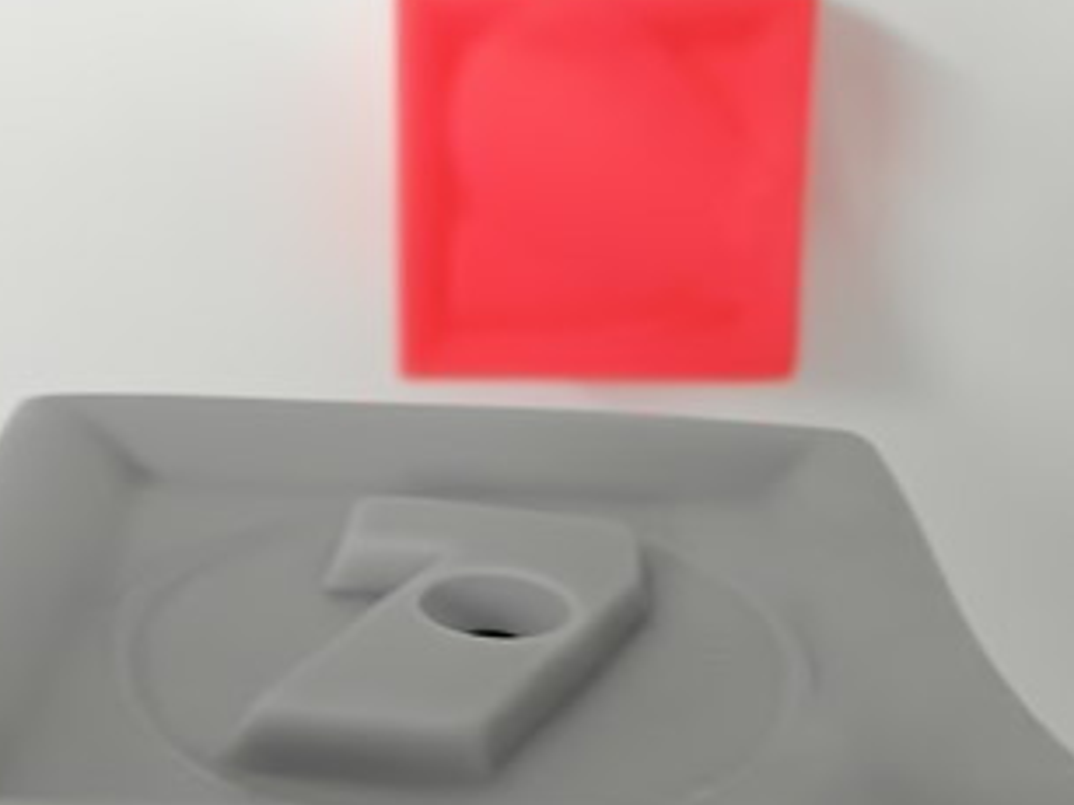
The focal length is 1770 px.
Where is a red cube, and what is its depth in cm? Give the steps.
Location: (603, 117)
Endpoints: (404, 169), (802, 169)
Size in the image = 802 - 404 = 398 px
Actual size: about 5.3 cm
Distance from the camera = focal length * actual size / size in the image = 1770 * 5.3 / 398 = 23.6 cm
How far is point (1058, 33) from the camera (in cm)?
27.7
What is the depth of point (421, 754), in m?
0.08
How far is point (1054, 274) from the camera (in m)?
0.29
